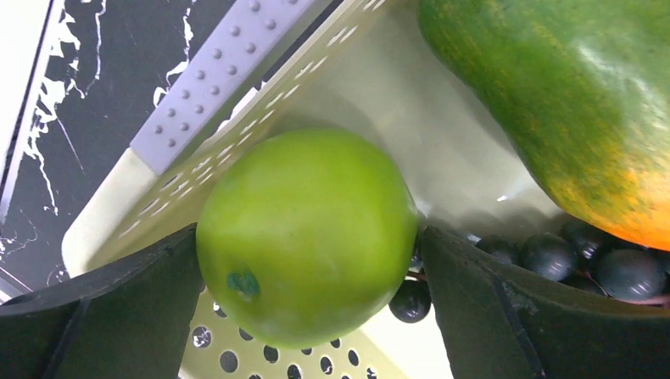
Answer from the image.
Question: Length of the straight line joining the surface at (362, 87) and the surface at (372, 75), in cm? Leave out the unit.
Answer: 0.6

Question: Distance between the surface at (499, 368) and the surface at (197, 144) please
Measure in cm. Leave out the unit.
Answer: 9.4

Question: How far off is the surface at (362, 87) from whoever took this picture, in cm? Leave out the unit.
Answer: 15.0

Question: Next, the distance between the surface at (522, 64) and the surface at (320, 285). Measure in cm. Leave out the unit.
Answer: 8.0

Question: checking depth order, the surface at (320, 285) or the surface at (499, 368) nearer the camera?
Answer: surface at (499, 368)

